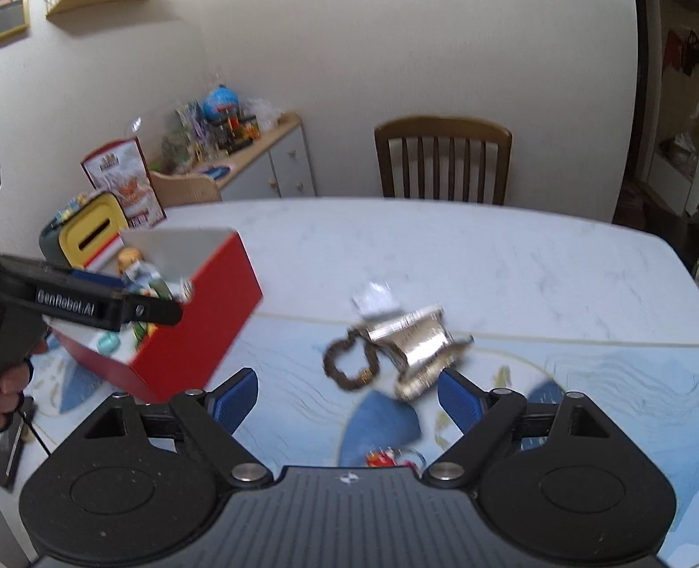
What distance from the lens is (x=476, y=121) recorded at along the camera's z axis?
2.976ft

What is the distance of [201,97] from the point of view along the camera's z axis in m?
1.022

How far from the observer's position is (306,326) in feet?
1.302

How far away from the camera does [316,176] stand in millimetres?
1301

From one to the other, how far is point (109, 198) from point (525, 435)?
781 mm

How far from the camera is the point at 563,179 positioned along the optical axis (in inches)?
41.13

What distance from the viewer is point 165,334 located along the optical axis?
28.0 cm

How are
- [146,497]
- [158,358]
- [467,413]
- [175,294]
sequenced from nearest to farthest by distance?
[146,497] → [467,413] → [158,358] → [175,294]

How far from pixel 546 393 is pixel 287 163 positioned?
1.039m

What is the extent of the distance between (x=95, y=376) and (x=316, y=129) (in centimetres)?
110.0

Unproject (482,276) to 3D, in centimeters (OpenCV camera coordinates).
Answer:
(17.8, -1.0, 42.2)

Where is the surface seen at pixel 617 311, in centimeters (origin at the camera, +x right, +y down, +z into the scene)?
(35.7, 3.5, 33.6)

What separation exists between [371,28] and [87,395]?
3.975 feet

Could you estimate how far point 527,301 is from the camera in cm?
37.8

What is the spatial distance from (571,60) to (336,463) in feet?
4.210

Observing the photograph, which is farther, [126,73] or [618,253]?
[126,73]

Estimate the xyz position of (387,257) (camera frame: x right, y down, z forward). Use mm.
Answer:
(55, -38, 477)

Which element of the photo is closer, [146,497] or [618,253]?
[146,497]

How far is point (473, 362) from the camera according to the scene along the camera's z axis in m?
0.327

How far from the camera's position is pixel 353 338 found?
369mm

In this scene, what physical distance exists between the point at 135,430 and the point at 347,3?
122.0 cm

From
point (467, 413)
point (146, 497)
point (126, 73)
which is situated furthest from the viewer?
point (126, 73)

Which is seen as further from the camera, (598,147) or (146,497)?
(598,147)
